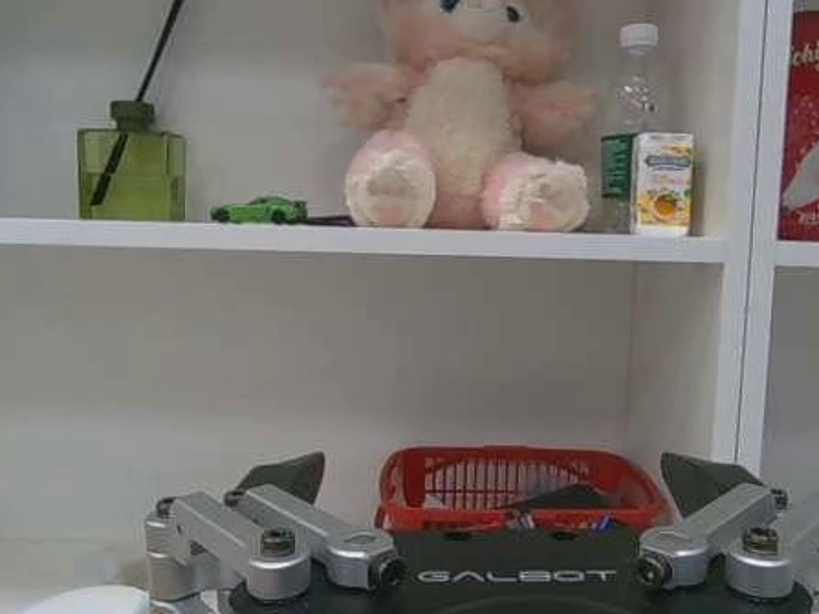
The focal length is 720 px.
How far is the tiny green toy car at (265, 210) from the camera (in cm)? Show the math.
Real size ≈ 7.9 cm
Opposite edges: (211, 210), (306, 210)
Size in the image = 306 - 211 = 95 px
Distance from the camera = focal length * real size / size in the image = 720 * 7.9 / 95 = 59.9 cm
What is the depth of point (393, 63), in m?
0.68
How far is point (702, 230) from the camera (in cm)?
56.4
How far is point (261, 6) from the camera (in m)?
0.72
